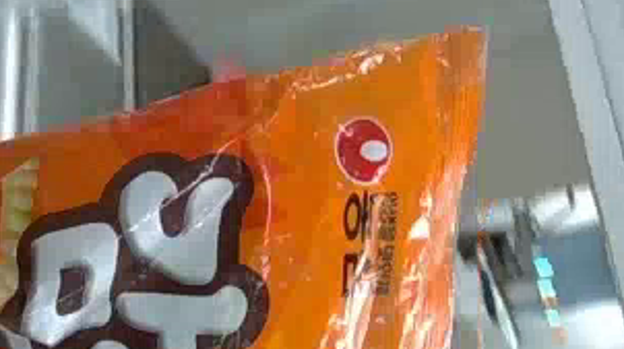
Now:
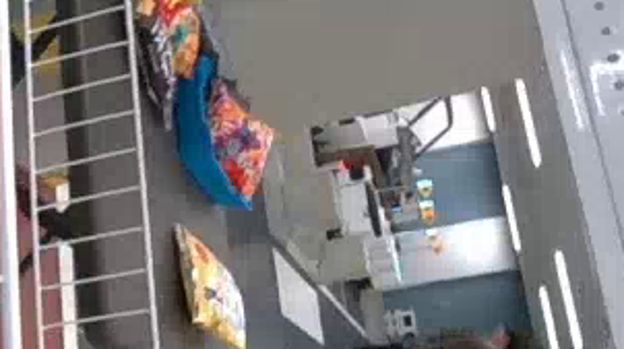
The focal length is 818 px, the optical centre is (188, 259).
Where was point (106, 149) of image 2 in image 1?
hidden
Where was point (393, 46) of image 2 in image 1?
[493, 142]
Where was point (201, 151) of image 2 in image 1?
hidden
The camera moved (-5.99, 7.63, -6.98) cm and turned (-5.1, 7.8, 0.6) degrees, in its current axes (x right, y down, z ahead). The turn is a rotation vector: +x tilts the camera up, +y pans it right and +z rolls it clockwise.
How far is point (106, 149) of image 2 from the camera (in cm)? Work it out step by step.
Same point in image 1: hidden, so can't triangulate
Depth by eye ≈ 128.5 cm
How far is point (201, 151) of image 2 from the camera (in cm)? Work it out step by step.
Same point in image 1: hidden, so can't triangulate
Depth by eye ≈ 158.1 cm
